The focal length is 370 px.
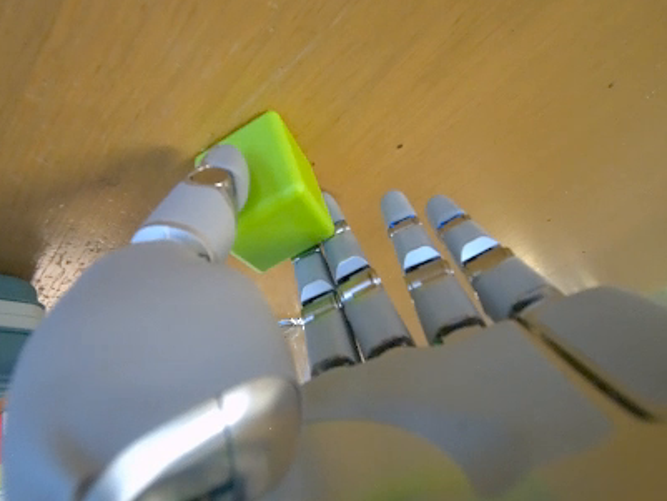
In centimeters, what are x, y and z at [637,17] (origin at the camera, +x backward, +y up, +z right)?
(-18.9, 10.0, 14.1)

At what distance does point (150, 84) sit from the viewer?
0.123m

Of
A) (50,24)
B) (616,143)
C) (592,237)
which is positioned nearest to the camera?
(50,24)

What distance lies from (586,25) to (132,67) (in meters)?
0.195

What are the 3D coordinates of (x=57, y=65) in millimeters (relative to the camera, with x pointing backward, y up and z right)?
(-108, 54, -87)

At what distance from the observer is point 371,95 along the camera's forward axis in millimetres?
165

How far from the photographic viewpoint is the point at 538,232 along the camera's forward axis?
381mm

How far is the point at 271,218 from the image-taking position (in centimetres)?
10.8

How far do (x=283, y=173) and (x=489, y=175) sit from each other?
7.64 inches

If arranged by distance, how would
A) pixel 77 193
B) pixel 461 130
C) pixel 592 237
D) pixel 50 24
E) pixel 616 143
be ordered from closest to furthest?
pixel 50 24 < pixel 77 193 < pixel 461 130 < pixel 616 143 < pixel 592 237

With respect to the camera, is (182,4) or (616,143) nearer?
(182,4)

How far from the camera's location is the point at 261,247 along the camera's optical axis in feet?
0.379

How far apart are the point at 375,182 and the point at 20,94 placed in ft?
0.540

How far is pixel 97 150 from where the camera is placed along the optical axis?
13.5cm

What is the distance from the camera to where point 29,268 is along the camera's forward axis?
172mm

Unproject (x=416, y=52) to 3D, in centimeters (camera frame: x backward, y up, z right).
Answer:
(-15.6, 7.5, 3.3)

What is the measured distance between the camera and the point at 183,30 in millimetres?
114

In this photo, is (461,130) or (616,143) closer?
(461,130)

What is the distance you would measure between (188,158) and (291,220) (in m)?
0.073

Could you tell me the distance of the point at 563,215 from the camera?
0.367m

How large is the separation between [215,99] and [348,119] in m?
0.062

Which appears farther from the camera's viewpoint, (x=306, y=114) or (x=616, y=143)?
(x=616, y=143)

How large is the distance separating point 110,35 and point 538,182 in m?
0.288
